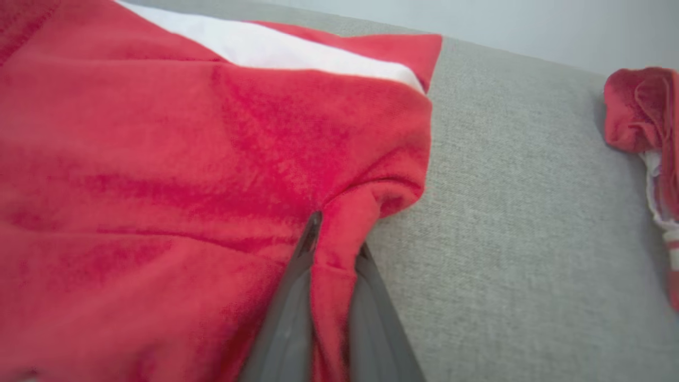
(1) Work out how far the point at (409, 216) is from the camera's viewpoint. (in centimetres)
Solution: 13.6 cm
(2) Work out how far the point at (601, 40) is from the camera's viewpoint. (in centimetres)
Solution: 32.1 cm
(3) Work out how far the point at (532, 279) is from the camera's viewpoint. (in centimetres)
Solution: 12.8 cm
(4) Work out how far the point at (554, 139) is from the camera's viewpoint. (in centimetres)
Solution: 18.8 cm
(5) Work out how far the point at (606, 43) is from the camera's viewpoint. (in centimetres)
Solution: 32.3 cm
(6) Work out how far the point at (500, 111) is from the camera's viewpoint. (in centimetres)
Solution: 20.4 cm
